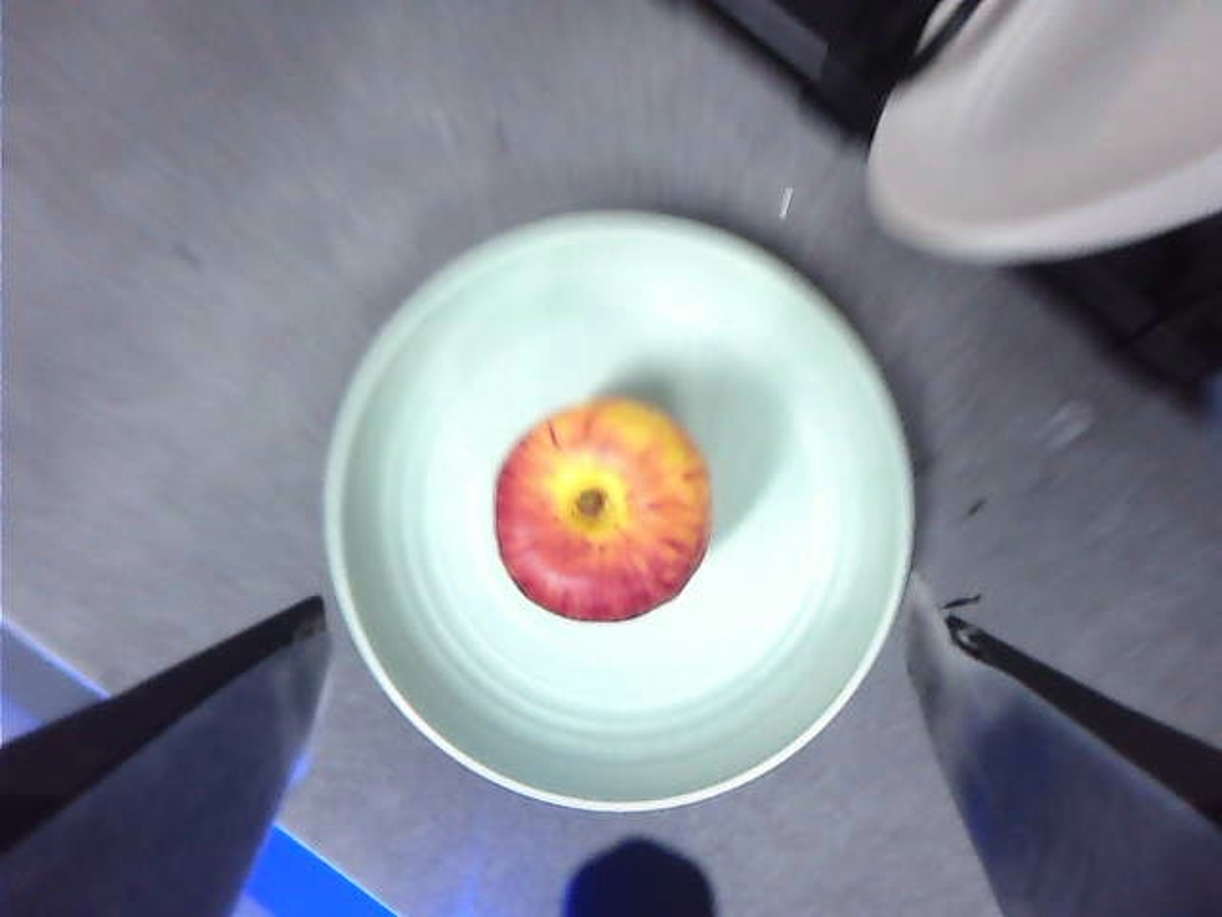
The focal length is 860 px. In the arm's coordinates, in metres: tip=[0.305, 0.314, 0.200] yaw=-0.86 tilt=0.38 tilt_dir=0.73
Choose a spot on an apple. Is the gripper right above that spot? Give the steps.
Apple: pixel (604, 509)
Going straight down, the gripper lands at: (625, 550)
Error right in the image ~ -0.006 m
Error up in the image ~ 0.012 m
Image right, in the arm's axes = (cos(yaw), sin(yaw)) = (cos(-0.86), sin(-0.86)) = (0.652, -0.758)
Image up, in the arm's axes = (-sin(yaw), cos(yaw)) = (0.758, 0.652)
Move = error right * image right + error up * image up = -0.006 * (0.652, -0.758) + 0.012 * (0.758, 0.652) = (0.005, 0.012) m
Target = tip + move = (0.305, 0.314) + (0.005, 0.012) = (0.310, 0.326) m
Length of the move = sqrt(0.005**2 + 0.012**2) = 0.013 m
Lined up (within 0.02 m)? 0.013 < 0.02, so yes
